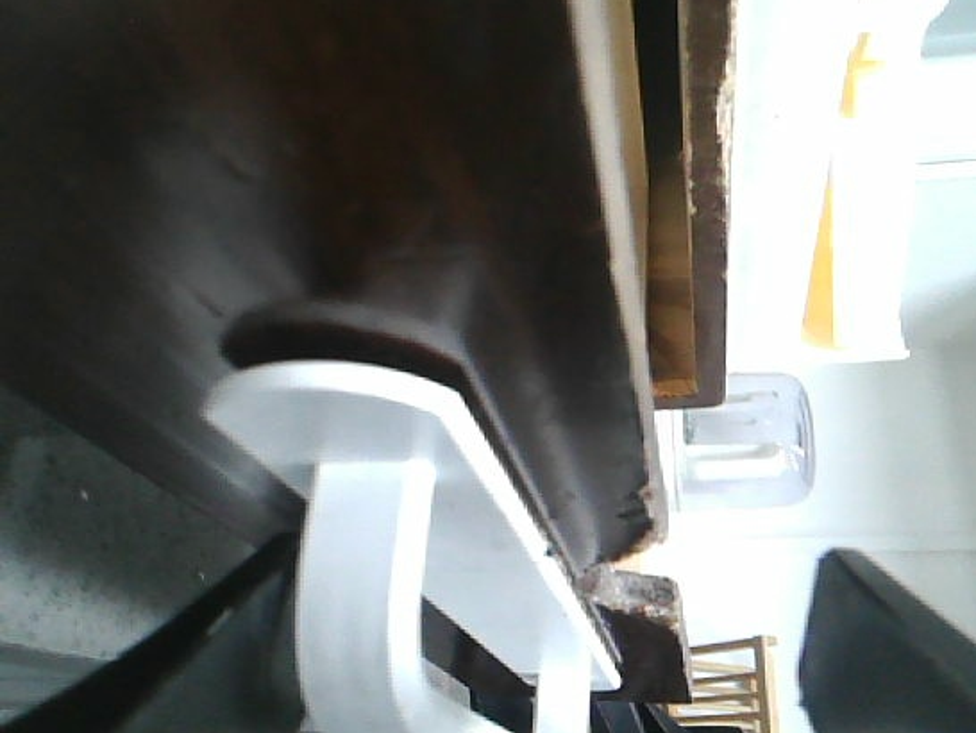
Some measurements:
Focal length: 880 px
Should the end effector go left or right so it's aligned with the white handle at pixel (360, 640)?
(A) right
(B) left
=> B
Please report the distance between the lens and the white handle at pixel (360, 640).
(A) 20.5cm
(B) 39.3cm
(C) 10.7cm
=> C
